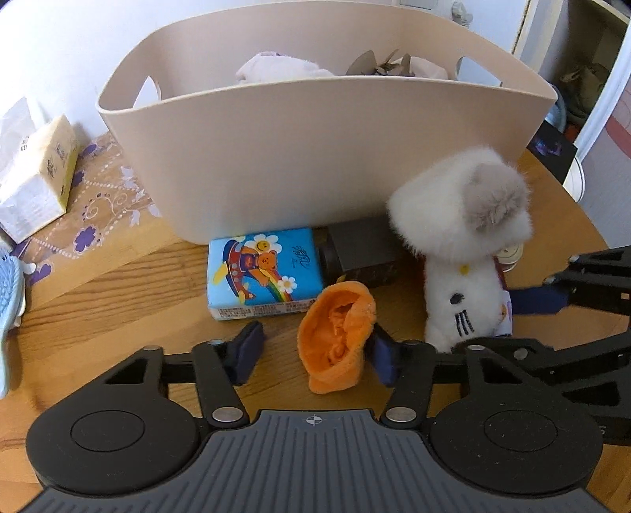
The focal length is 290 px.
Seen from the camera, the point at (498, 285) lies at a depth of 135 mm.
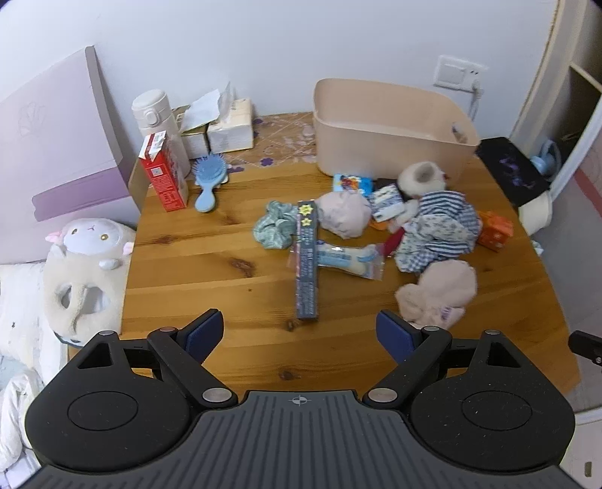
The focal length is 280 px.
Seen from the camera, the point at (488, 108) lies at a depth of 630 mm.
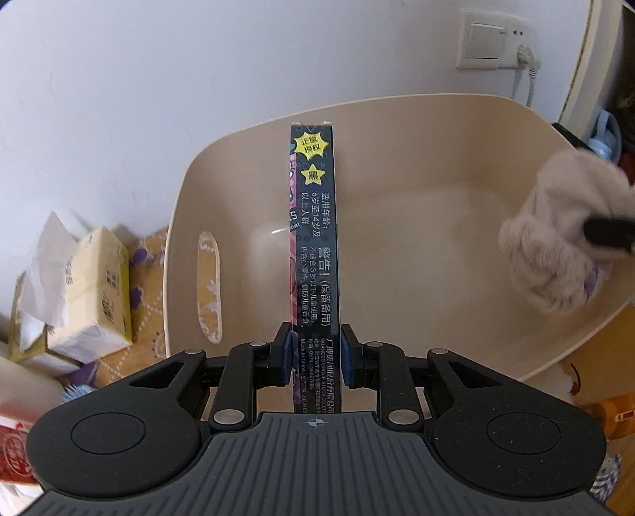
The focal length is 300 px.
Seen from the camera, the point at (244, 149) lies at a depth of 211 mm.
